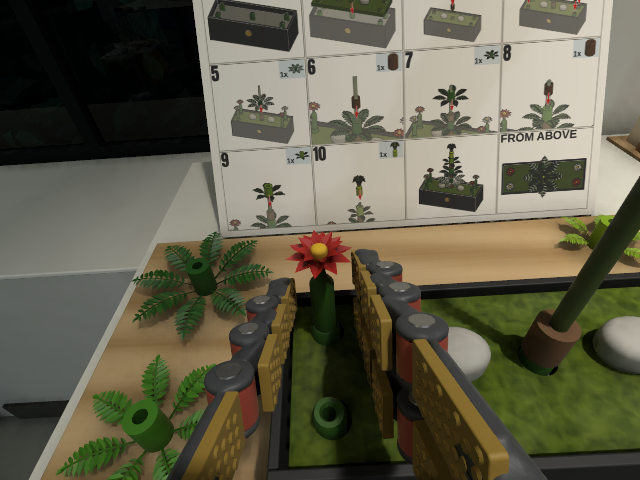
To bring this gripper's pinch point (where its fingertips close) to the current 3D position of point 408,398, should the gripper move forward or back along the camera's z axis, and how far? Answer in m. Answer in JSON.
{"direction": "back", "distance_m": 0.059}

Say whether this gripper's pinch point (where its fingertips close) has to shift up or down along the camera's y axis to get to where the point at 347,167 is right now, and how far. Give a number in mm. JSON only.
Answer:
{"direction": "up", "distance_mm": 112}

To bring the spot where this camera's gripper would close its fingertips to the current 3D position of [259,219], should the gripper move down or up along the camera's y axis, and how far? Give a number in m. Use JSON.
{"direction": "up", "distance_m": 0.056}

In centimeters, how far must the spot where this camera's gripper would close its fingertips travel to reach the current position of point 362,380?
4.5

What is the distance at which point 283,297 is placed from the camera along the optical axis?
0.522 feet

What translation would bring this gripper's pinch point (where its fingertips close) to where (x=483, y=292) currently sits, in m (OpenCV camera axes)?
(0.098, 0.000, 0.046)

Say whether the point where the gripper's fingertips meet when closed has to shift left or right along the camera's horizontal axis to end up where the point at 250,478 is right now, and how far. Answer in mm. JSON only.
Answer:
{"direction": "left", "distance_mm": 45}

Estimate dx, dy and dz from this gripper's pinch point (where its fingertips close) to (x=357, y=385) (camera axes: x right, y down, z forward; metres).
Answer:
(0.017, 0.041, 0.008)

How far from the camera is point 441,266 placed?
33.3 centimetres

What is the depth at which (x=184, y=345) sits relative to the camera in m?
0.283

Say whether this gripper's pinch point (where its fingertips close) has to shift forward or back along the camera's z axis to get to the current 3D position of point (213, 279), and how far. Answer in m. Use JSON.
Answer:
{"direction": "forward", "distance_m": 0.154}

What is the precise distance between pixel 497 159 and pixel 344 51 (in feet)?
0.655

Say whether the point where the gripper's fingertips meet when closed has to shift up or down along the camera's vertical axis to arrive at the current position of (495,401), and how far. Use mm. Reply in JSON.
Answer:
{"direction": "down", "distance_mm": 44}

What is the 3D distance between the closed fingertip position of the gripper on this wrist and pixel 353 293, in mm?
49

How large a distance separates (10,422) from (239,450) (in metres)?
1.507

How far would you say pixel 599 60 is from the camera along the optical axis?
13.98 inches

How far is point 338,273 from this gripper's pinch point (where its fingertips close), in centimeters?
16.9

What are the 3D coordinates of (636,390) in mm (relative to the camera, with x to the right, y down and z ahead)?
(151, 72, 164)

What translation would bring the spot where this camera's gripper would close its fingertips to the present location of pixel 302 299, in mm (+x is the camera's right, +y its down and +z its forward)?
(-13, 4, 46)

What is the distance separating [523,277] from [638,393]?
16.2 centimetres
